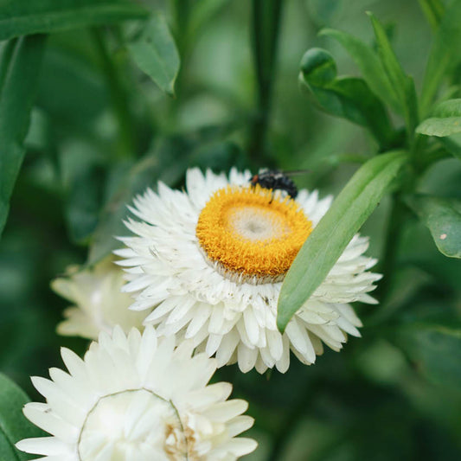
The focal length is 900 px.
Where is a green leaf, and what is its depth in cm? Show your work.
Pixel: (337, 232)
Edges: (277, 323), (400, 150)
Size in pixels = sqrt((400 - 277)**2 + (323 - 150)**2) = 212 px
True size ~ 3.9 cm
Distance = focal length * true size / size in pixels = 900 * 3.9 / 212 = 16.6 cm
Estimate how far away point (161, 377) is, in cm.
16.0
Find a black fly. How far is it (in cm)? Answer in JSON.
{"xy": [277, 181], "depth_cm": 19.2}
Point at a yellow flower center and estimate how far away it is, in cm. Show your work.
Pixel: (252, 233)
Edges: (197, 224), (304, 241)
Size in pixels = sqrt((304 - 197)**2 + (241 - 224)**2) = 108 px
True size ~ 2.2 cm
Distance = focal length * true size / size in pixels = 900 * 2.2 / 108 = 18.3 cm
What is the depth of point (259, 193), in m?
0.193
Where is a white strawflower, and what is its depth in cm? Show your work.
Pixel: (238, 270)
Edges: (126, 223), (360, 322)
Size in pixels = sqrt((360 - 126)**2 + (322 - 223)**2) = 254 px
True size ~ 5.0 cm
Distance = focal length * true size / size in pixels = 900 * 5.0 / 254 = 17.7 cm
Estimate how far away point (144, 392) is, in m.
0.159
